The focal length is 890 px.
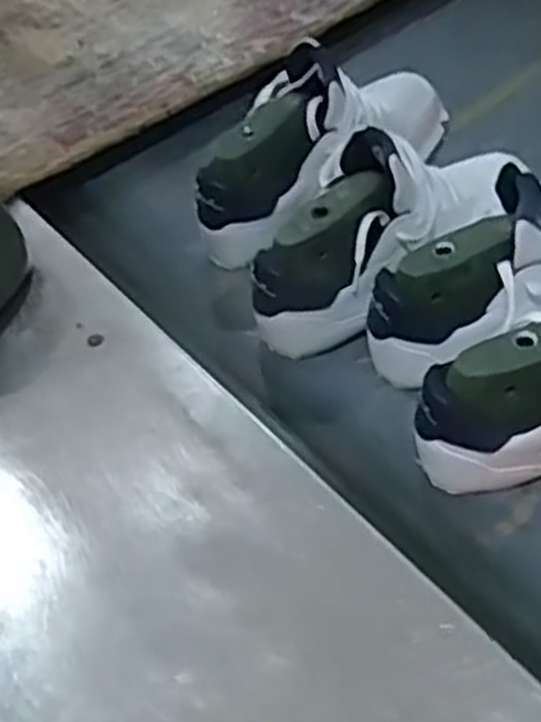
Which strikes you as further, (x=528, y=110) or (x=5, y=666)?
(x=528, y=110)

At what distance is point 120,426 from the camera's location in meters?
0.63

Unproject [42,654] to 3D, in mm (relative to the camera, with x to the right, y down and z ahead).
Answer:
(-135, 174, 527)

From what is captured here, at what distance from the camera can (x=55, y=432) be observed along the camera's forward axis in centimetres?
63.6

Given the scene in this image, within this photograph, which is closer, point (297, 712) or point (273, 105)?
point (297, 712)

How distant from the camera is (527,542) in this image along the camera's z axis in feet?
1.85

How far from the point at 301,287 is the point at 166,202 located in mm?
215

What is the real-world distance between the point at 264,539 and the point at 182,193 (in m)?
0.39

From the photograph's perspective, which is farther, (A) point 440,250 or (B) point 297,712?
(A) point 440,250

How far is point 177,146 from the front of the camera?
35.07 inches

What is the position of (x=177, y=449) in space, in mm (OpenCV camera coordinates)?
(-64, 62, 612)

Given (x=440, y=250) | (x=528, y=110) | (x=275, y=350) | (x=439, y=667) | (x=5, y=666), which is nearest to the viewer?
(x=439, y=667)

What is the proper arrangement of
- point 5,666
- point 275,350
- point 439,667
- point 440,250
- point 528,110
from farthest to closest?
point 528,110
point 275,350
point 440,250
point 5,666
point 439,667

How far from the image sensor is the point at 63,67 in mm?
930

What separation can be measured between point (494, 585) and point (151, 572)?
215 millimetres

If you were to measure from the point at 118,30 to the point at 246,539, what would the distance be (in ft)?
2.14

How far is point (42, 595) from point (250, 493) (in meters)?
0.14

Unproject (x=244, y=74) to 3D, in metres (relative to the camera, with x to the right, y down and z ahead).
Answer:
(-0.024, -0.283, 0.897)

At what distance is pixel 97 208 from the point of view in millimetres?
843

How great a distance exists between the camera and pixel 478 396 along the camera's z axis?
0.55m

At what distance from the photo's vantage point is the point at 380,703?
46.9 cm

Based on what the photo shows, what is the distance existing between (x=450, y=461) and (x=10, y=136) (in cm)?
53.2

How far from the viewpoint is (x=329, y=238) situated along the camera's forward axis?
655 mm
